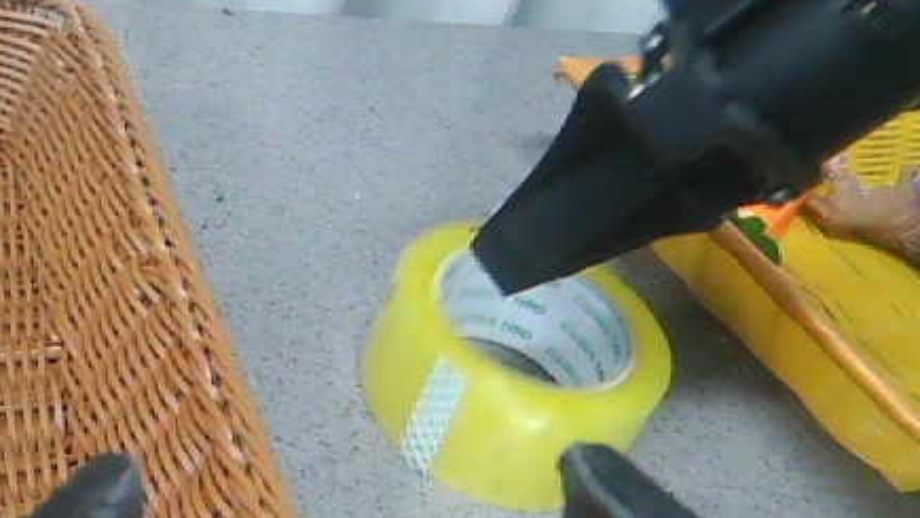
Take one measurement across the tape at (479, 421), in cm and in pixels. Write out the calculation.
Actual size: about 10.2 cm
Edge pixels: (379, 317), (642, 424)
Apparent size = sqrt((642 - 379)^2 + (424 - 317)^2) = 284 px
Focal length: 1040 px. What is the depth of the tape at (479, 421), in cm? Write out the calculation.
Distance = focal length * actual size / apparent size = 1040 * 10.2 / 284 = 37.4 cm
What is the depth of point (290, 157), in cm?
52.0
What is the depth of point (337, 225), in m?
0.486
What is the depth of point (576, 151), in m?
0.299
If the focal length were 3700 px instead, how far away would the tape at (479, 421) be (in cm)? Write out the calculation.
Distance = focal length * actual size / apparent size = 3700 * 10.2 / 284 = 132.9 cm
